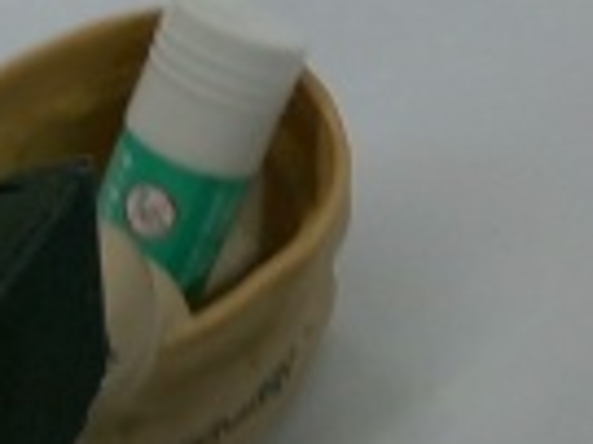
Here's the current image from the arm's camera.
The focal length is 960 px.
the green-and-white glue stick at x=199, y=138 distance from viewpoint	16.2 cm
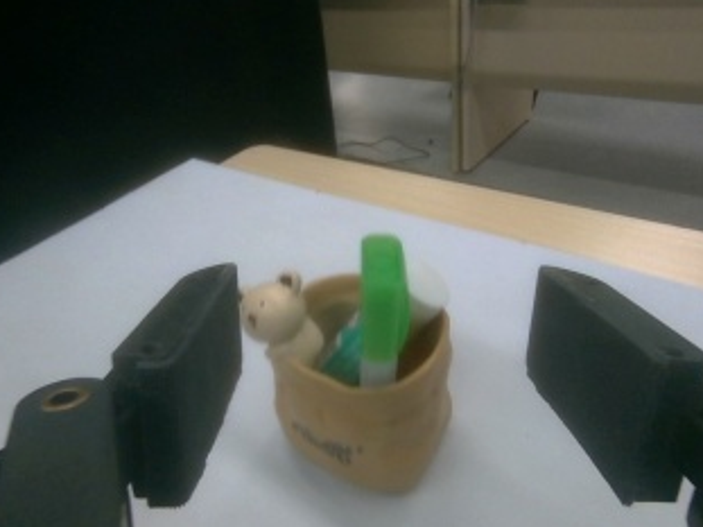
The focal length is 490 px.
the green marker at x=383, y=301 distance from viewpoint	15.4 cm
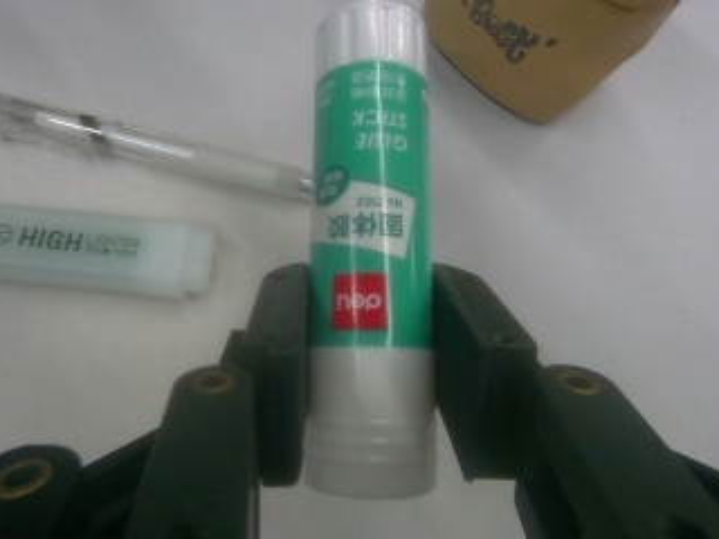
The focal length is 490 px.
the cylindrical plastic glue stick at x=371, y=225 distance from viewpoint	7.6 cm
